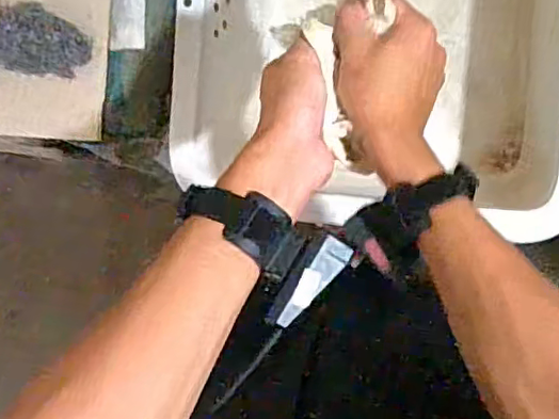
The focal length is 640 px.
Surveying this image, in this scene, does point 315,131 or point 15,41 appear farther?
point 15,41

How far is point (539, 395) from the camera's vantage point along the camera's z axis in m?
0.34

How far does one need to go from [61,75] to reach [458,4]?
47.2 cm

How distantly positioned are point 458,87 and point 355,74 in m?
0.40

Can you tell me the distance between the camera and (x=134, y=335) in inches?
14.54

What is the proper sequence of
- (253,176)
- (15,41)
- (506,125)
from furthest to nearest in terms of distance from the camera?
(506,125) → (15,41) → (253,176)

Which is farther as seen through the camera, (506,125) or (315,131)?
(506,125)

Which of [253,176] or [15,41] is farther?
[15,41]

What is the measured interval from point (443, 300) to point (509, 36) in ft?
1.72

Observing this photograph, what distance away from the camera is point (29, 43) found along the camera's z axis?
0.70m

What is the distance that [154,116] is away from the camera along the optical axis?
74.0cm

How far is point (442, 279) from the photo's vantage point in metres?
0.40

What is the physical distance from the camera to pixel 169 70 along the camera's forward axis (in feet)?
2.41

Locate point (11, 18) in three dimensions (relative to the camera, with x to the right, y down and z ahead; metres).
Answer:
(-0.273, -0.200, 0.691)

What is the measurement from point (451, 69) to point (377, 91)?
404 millimetres

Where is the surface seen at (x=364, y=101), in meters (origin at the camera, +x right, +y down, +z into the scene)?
(0.059, -0.074, 0.430)

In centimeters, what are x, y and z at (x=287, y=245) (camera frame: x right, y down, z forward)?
(0.7, 2.2, 41.8)

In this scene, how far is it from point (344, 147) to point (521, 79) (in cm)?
43.5

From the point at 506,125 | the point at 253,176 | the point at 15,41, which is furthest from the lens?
the point at 506,125

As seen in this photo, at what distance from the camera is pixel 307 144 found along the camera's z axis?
1.397 feet

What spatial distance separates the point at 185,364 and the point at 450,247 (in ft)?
0.56

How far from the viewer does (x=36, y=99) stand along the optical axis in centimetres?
71.2

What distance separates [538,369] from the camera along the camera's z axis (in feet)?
1.12
